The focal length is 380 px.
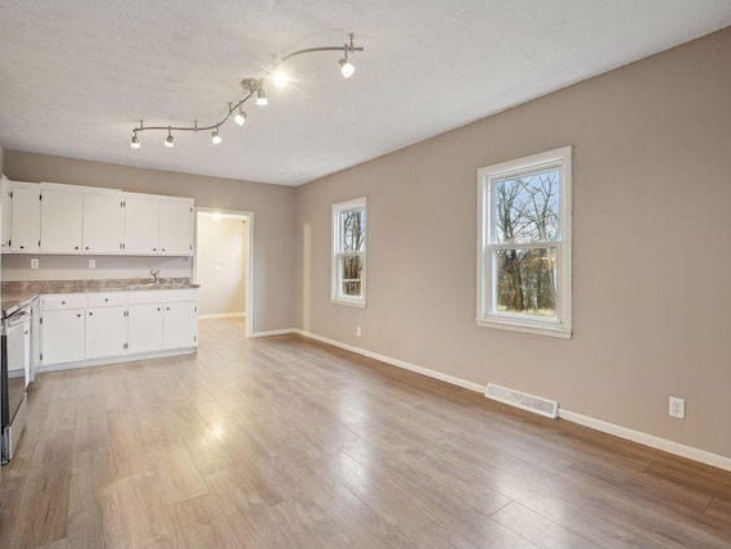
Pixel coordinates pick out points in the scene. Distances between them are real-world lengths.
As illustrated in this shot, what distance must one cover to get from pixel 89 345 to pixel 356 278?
354 cm

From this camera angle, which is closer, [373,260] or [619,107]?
[619,107]

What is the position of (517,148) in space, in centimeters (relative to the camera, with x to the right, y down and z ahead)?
(136, -113, 350)

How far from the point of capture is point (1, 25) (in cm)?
223

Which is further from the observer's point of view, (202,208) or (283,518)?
(202,208)

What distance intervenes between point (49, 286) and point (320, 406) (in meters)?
4.03

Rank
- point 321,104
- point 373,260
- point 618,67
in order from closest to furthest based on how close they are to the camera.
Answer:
point 618,67, point 321,104, point 373,260

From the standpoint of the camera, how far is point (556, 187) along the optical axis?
332cm

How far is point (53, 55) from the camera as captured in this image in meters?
2.57

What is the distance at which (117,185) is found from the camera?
5239 mm

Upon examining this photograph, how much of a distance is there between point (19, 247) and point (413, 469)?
5084 mm

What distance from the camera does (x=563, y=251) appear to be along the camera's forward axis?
10.5 feet

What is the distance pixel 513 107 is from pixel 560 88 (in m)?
0.42

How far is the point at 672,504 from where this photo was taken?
6.86 ft

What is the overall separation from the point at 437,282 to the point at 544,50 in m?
2.32

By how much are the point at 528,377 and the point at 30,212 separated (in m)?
5.78

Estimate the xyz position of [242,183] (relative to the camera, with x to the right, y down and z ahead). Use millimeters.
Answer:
(-2077, -1527, 6354)

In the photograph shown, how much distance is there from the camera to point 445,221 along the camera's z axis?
4.17 m

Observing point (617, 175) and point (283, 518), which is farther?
point (617, 175)

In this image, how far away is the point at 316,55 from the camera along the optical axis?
262cm

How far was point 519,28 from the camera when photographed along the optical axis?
2359 mm

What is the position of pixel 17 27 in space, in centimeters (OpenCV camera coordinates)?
(-212, -150, 226)

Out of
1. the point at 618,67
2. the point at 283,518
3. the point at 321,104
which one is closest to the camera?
the point at 283,518
